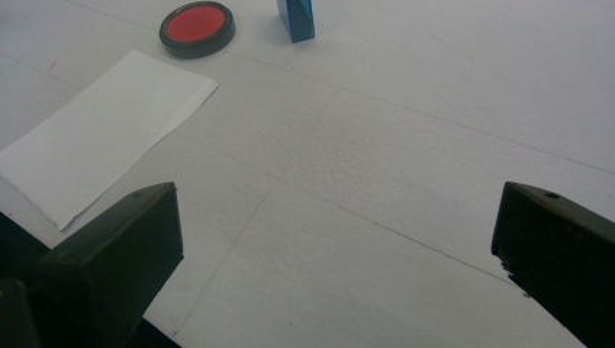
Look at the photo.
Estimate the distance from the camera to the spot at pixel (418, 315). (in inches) 6.3
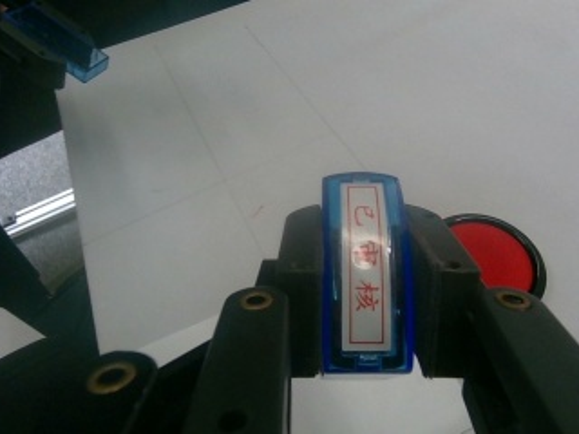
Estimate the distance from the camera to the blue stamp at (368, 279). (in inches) 3.3
